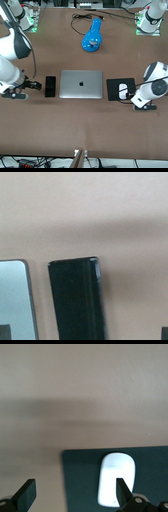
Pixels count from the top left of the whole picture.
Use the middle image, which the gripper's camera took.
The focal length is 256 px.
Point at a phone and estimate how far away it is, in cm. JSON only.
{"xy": [79, 308], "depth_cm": 36.5}
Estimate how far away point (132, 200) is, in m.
0.341
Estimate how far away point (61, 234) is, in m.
0.357
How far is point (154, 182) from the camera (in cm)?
33.5
